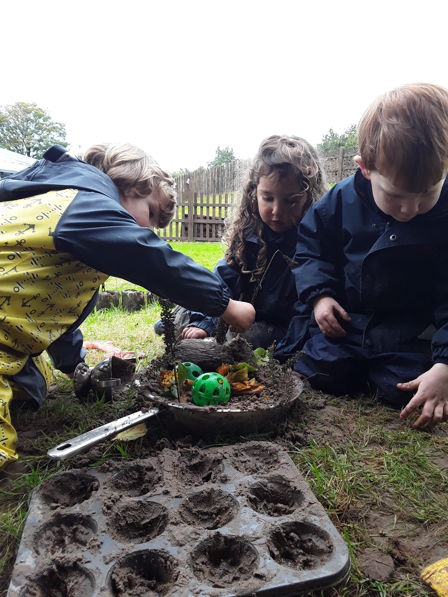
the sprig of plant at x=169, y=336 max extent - 0.179 meters
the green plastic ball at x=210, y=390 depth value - 0.843 meters
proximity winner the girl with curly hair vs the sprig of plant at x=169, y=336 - the sprig of plant
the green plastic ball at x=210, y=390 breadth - 0.064 meters
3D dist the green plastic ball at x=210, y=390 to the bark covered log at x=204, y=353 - 0.145 meters
